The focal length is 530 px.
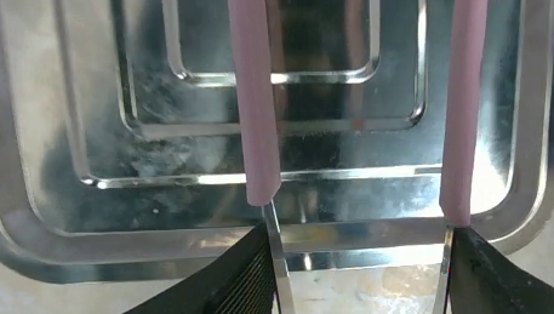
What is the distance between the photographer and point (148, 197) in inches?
9.67

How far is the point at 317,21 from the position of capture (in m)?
0.227

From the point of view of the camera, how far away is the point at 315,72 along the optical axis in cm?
23.1

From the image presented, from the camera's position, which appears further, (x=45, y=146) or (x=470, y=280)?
(x=45, y=146)

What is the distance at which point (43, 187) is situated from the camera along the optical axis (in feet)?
0.807

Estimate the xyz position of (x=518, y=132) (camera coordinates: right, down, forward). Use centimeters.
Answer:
(11.3, -1.2, 23.1)

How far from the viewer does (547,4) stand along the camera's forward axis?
216 millimetres

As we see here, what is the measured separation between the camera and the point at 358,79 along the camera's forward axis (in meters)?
0.231

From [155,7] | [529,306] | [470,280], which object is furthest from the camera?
[155,7]

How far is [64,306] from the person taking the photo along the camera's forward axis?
259 millimetres

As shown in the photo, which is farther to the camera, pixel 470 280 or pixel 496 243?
pixel 496 243

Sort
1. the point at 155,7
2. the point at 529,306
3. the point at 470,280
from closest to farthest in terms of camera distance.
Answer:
the point at 529,306, the point at 470,280, the point at 155,7

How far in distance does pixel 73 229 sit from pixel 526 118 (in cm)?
21.2

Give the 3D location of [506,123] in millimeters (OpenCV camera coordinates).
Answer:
(107, -16, 232)

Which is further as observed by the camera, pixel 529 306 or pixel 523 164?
pixel 523 164

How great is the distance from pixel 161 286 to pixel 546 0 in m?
0.218

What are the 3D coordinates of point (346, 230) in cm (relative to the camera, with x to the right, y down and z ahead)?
(3.3, 3.5, 24.4)

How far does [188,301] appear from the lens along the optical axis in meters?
0.093

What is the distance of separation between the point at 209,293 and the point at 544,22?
0.649 ft

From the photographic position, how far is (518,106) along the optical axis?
0.229 m

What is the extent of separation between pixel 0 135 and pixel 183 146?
73 millimetres

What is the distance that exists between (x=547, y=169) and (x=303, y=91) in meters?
0.118

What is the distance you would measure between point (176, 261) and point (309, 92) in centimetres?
9.6
